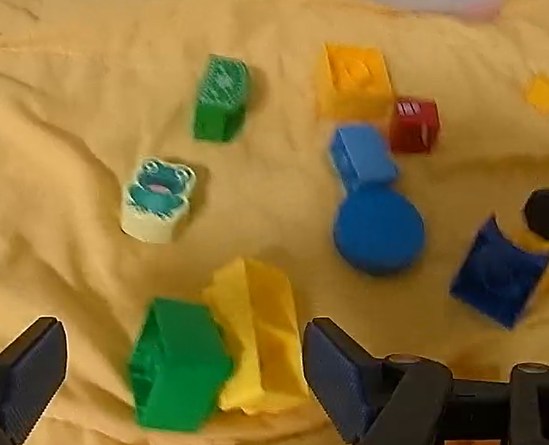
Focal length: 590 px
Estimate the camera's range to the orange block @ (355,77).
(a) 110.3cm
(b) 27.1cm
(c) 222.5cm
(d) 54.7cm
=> b
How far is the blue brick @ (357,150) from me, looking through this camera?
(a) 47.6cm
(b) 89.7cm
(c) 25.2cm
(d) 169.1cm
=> c
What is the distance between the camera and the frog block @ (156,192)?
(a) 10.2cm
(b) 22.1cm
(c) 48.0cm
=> b
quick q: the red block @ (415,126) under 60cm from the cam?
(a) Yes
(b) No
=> a
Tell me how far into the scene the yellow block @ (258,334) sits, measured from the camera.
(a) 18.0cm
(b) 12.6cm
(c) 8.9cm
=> a
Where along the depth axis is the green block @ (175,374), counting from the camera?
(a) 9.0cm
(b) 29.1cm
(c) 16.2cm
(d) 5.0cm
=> c
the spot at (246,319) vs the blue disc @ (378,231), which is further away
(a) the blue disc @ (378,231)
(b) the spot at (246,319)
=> a
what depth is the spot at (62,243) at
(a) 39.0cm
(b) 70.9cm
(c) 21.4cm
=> c
